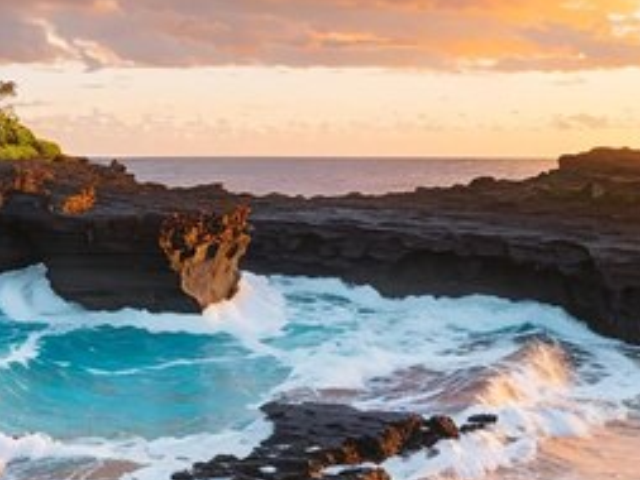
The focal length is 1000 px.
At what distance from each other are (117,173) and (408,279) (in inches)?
505

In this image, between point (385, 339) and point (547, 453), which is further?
point (385, 339)

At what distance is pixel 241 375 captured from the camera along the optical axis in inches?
924

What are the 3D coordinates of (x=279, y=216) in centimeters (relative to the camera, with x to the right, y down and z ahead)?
(-152, -87, 3671)

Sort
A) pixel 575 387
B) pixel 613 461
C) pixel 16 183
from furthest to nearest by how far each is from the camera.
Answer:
pixel 16 183 > pixel 575 387 > pixel 613 461

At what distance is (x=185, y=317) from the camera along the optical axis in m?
29.3

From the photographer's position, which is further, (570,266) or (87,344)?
(570,266)

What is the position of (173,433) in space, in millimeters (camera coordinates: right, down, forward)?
(-2659, 3508, 17960)

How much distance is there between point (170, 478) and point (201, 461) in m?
0.94

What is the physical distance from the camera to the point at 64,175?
109ft

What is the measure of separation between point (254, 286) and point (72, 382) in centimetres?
1232

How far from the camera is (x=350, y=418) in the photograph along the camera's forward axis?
16.7m

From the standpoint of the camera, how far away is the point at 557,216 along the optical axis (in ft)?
120

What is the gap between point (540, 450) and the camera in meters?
18.3

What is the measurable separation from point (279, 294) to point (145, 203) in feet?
18.8

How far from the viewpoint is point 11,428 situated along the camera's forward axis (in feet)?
58.3

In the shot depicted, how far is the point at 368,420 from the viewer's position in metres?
16.7

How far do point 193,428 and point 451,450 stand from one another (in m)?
4.69

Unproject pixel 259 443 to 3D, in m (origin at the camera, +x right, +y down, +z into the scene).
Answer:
(-1.00, 3.30, 16.28)

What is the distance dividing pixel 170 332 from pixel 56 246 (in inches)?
184

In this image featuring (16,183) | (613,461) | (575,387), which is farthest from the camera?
(16,183)

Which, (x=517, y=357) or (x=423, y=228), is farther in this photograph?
(x=423, y=228)

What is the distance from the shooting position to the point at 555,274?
1294 inches
